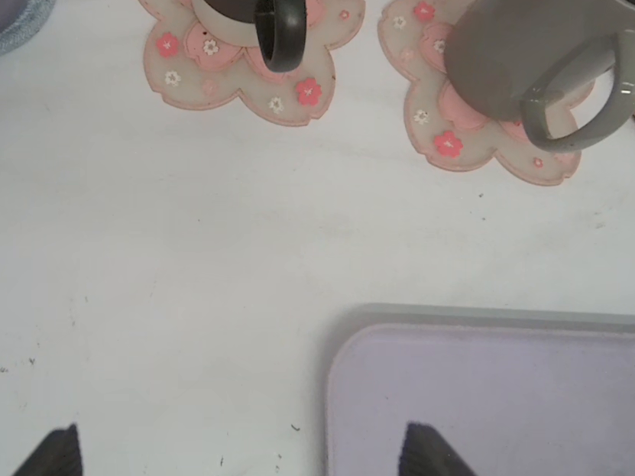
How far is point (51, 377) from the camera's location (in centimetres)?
24.7

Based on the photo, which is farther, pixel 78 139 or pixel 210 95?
pixel 210 95

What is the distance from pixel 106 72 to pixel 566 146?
10.01 inches

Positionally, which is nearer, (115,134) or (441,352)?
(115,134)

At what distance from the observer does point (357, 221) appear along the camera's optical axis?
30.7 centimetres

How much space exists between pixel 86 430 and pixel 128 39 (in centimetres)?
20.3

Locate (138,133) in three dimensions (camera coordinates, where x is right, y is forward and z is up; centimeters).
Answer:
(-10.3, 27.9, 5.7)

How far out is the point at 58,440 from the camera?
3.46 inches

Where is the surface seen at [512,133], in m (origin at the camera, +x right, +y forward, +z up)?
(0.122, 0.346, 0.065)

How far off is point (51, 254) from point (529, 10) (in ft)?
0.898

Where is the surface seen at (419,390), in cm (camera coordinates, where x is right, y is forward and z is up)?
(5.1, 29.5, -7.3)

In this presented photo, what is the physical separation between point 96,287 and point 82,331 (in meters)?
0.021

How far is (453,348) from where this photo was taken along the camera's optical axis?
305 millimetres

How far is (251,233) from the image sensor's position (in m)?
0.288

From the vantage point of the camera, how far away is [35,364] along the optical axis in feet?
0.805

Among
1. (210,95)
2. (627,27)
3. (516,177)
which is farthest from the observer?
(516,177)

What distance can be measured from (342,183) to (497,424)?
145mm

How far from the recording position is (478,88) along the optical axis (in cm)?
32.6

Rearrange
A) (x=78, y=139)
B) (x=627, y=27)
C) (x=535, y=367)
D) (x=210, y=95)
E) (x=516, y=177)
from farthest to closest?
(x=516, y=177)
(x=535, y=367)
(x=210, y=95)
(x=78, y=139)
(x=627, y=27)

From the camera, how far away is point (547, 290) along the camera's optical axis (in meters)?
0.333

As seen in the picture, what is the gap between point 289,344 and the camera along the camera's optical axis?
283 mm

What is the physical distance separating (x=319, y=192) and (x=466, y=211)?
3.63 inches

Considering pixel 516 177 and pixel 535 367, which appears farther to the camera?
pixel 516 177
